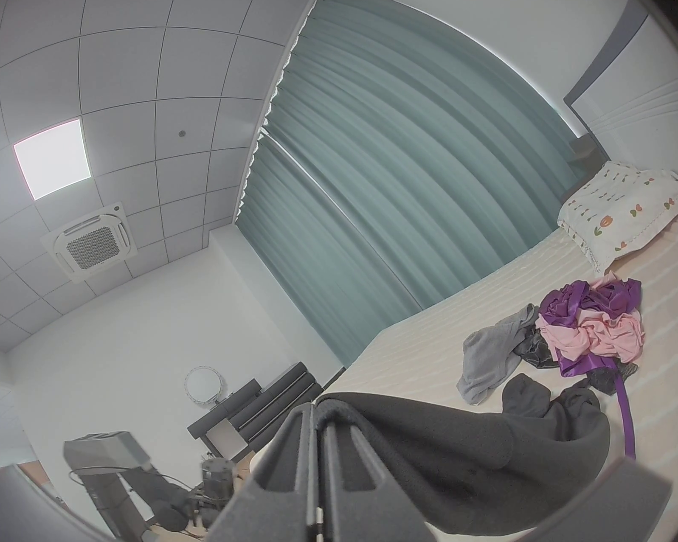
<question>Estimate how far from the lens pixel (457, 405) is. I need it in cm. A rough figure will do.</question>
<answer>Around 50 centimetres</answer>
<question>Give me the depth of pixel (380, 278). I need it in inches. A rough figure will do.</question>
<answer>Around 82 inches</answer>
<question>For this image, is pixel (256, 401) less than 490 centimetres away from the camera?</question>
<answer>Yes</answer>
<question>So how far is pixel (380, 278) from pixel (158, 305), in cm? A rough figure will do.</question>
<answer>Around 294 centimetres</answer>
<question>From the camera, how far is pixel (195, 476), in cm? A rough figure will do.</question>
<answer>Around 156 centimetres</answer>
